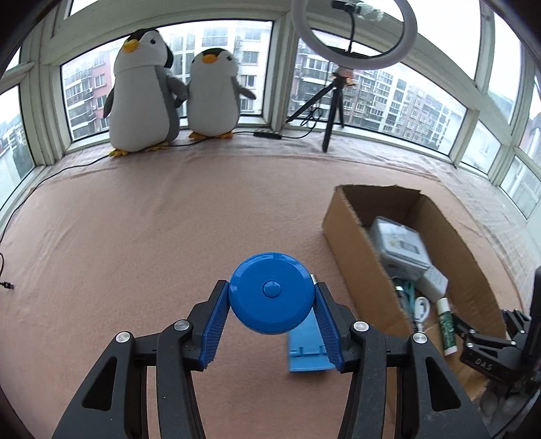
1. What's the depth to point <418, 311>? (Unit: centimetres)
16.5
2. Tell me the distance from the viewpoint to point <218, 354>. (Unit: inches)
5.8
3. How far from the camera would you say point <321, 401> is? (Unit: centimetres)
12.4
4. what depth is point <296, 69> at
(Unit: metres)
0.432
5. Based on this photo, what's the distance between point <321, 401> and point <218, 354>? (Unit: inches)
3.8
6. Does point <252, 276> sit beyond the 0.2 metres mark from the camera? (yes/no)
No.
